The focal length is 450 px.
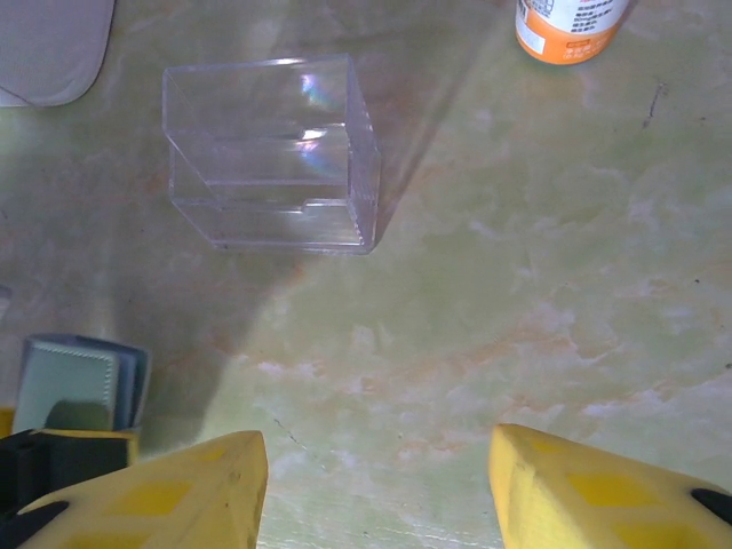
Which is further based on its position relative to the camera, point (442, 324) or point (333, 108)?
point (333, 108)

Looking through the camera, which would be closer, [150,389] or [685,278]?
[685,278]

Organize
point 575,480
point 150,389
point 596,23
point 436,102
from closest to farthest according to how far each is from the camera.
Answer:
point 575,480, point 596,23, point 436,102, point 150,389

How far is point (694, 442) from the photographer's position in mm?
205

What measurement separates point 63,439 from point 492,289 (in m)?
0.208

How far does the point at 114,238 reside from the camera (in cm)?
30.1

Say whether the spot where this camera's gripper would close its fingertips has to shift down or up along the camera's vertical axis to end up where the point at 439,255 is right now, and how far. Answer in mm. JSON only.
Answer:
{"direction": "up", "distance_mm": 47}

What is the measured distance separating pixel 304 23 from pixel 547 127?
0.167m

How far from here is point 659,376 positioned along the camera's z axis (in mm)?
212

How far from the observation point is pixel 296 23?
287 millimetres

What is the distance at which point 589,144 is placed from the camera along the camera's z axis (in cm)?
23.3

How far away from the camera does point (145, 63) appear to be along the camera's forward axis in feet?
1.028

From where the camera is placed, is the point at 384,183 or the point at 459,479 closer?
the point at 459,479

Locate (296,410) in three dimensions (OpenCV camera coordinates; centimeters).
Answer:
(-4.1, 7.7, 25.4)

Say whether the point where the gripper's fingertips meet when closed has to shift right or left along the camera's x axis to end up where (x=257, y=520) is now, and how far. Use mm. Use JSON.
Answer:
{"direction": "left", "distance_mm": 24}

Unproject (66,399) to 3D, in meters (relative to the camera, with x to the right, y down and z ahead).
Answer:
(-0.156, 0.064, 0.228)

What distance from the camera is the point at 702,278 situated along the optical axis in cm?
21.3

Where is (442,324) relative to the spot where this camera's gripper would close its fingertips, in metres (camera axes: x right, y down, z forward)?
(0.038, -0.010, 0.148)

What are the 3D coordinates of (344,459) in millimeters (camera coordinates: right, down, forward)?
(-13, 101, 244)

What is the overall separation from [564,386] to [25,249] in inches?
14.48

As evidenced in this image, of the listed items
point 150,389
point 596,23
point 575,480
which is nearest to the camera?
point 575,480

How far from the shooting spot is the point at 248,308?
0.270 metres

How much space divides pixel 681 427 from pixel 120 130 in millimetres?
381

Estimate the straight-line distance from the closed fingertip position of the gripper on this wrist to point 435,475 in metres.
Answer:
0.158

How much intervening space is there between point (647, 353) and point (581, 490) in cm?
18.0

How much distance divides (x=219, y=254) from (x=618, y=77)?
249 millimetres

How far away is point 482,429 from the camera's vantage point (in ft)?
0.750
